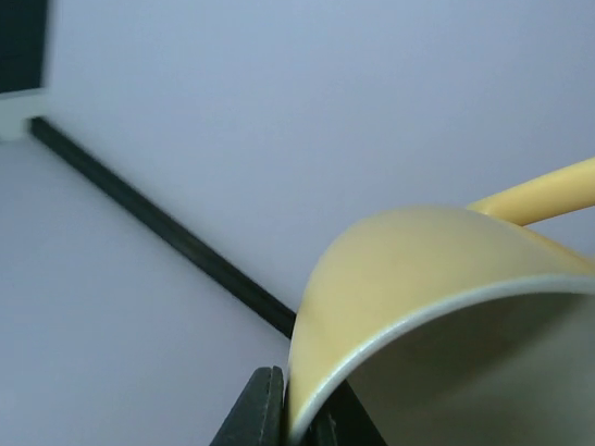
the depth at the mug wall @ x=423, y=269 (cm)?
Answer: The depth is 7.7 cm.
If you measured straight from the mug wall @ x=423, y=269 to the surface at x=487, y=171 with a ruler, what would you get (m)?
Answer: approx 0.430 m
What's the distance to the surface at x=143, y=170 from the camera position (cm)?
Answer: Looks like 66.0 cm.
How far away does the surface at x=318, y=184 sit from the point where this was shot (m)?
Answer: Roughly 0.549 m from the viewpoint.
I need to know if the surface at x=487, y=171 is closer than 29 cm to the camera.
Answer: No
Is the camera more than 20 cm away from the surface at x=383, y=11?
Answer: Yes
